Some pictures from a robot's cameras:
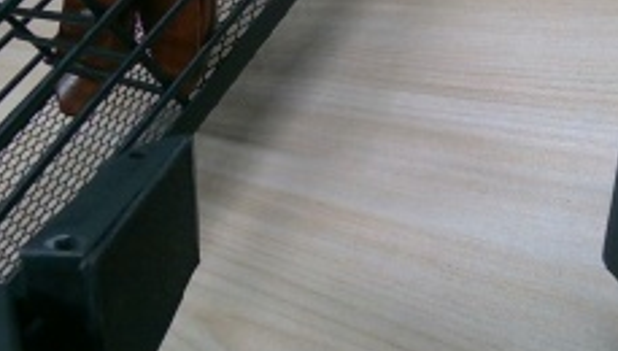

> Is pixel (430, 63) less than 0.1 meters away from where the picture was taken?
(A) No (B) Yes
(A)
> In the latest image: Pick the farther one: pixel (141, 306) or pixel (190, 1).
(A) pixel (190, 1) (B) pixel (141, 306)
(A)
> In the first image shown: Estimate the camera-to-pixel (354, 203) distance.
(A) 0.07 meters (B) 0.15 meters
(B)
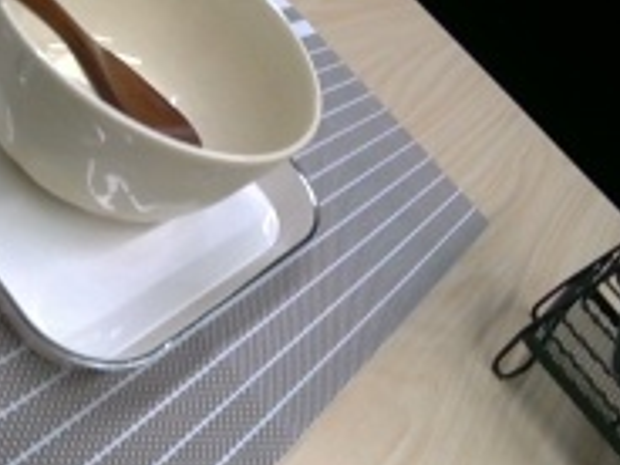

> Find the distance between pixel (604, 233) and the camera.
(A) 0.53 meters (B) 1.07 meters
(A)
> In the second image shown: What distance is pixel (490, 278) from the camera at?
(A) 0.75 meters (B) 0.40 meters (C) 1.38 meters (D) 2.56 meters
(B)
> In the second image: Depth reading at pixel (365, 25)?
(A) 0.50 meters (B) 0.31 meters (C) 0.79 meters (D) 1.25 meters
(A)
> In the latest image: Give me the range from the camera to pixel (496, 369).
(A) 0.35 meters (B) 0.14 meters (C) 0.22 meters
(A)
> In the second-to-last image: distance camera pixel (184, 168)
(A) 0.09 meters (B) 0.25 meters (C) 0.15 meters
(A)
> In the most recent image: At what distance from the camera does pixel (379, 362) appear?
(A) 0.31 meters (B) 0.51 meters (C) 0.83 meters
(A)
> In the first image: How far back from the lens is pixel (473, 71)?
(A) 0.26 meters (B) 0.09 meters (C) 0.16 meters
(C)
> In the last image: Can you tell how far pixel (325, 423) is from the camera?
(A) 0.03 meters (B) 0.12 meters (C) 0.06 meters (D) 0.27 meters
(D)
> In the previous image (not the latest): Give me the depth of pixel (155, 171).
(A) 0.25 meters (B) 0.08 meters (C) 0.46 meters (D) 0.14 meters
(B)
